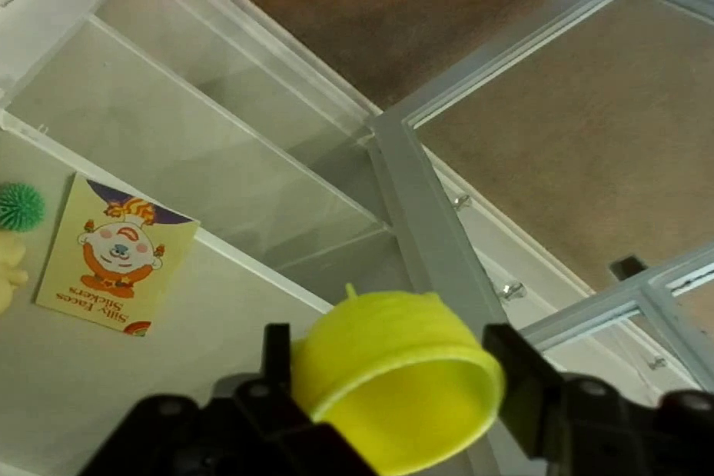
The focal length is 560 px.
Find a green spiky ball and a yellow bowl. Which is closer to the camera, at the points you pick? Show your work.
Green spiky ball: pixel (16, 202), depth ≈ 42.4 cm
Yellow bowl: pixel (381, 402), depth ≈ 16.7 cm
Depths: 16.7 < 42.4
Closer: yellow bowl
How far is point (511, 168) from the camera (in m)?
1.209
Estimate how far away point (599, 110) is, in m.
1.132
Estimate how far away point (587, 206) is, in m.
1.275
